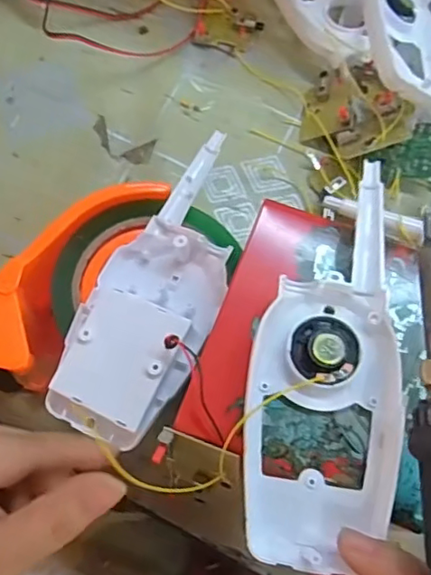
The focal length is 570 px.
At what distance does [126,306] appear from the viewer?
0.263 meters

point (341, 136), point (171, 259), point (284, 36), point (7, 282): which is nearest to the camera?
point (7, 282)

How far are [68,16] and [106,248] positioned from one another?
211 mm

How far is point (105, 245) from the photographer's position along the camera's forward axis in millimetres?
296

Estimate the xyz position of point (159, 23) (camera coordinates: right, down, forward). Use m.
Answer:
(-0.042, -0.189, 0.418)

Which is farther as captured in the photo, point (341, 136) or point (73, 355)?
point (341, 136)

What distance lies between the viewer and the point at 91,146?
0.381 m

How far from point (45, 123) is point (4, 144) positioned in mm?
32

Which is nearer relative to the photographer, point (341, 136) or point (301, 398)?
point (301, 398)

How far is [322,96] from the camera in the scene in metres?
0.393

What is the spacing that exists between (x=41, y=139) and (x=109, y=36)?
0.092m

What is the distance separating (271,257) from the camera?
26.4 cm

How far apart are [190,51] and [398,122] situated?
151 mm

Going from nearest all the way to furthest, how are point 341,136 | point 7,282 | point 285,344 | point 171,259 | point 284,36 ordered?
point 285,344 < point 7,282 < point 171,259 < point 341,136 < point 284,36

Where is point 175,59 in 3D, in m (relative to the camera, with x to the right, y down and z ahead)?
(-0.029, -0.160, 0.408)

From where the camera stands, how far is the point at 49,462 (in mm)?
219

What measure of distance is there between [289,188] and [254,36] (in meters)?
0.120

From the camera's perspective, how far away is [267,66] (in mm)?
413

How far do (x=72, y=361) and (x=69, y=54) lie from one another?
0.820 feet

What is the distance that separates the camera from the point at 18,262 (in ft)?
0.888

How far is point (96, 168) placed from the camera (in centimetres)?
37.6

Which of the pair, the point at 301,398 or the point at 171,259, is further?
the point at 171,259

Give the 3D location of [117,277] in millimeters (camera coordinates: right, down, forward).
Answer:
(-51, -5, 288)
